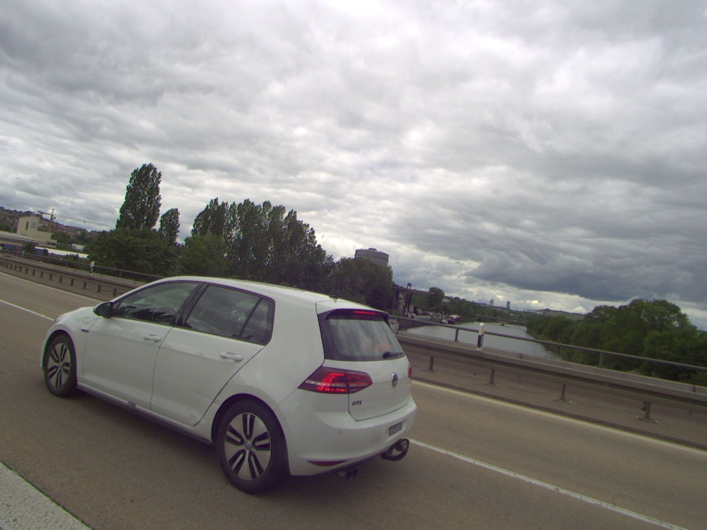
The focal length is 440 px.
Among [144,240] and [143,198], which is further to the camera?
[143,198]

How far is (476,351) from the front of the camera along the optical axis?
10.1 m

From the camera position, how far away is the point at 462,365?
34.5 feet

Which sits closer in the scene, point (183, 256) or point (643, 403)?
point (643, 403)

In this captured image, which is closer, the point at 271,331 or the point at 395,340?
the point at 395,340

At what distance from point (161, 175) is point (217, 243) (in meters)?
14.2

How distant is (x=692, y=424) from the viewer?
319 inches

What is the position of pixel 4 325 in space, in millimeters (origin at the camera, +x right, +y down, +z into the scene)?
(-6256, 1042, 7494)

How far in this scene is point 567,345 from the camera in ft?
31.0

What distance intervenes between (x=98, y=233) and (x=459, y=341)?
58277mm

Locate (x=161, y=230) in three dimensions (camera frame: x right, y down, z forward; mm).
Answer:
(-33799, -5783, 75316)

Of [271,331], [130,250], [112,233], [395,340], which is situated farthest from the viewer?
[130,250]

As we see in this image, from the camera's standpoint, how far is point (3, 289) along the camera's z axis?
13.6 meters

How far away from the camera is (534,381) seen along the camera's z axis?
9.71 metres

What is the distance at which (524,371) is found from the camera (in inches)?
339

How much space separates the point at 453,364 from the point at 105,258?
210 feet

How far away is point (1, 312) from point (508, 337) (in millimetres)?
10956

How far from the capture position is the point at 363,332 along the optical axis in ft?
9.66

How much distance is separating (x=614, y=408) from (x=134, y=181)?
67751 mm

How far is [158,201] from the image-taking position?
65825mm

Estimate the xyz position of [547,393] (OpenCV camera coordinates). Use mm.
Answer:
(4000, 2553, 9143)

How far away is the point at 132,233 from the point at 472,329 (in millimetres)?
58785

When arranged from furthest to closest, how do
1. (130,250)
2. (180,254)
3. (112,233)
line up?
(180,254) > (130,250) > (112,233)
